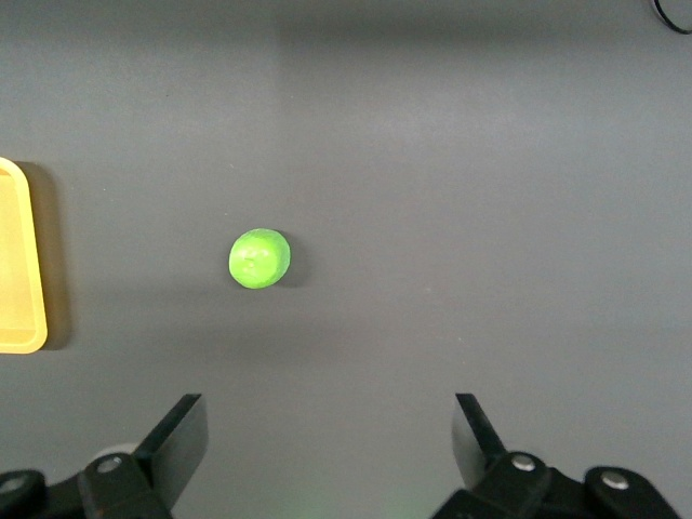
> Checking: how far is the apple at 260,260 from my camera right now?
The picture puts the apple at 260,260 at a depth of 50.3 centimeters.
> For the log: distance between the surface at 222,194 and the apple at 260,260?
In the real scene, the surface at 222,194 and the apple at 260,260 are separated by 11.6 centimeters, point to point.
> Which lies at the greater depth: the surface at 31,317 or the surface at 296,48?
In this photo, of the surface at 31,317 and the surface at 296,48, the more distant one is the surface at 31,317.
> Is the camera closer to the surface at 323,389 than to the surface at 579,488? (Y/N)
N
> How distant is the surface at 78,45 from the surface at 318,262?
Straight-line distance, the surface at 318,262 to the surface at 78,45: 40.1 centimeters.
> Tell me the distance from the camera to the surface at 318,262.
From where the picture was taken, the surface at 318,262 is about 56.9 centimeters away.
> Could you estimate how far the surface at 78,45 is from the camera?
The surface at 78,45 lies at roughly 51.3 centimeters from the camera.
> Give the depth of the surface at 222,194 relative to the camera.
From where the picture was taken, the surface at 222,194 is about 55.1 centimeters away.
